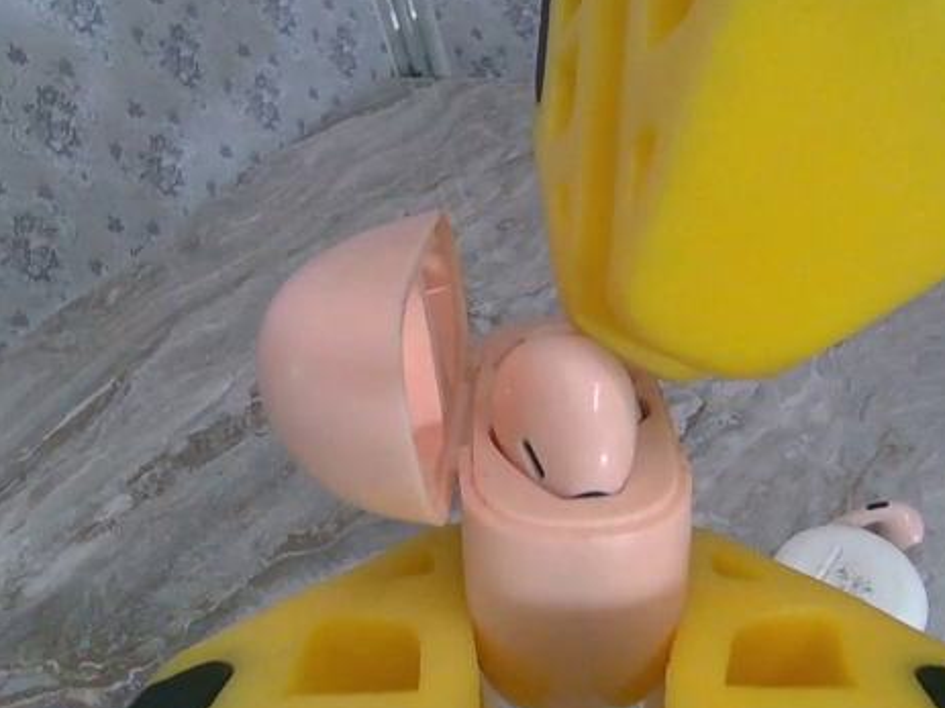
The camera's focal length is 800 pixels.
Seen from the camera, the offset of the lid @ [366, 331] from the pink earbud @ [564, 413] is 1.7cm left, 0.7cm up and 0.3cm forward.
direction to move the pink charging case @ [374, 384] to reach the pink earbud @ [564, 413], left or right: right
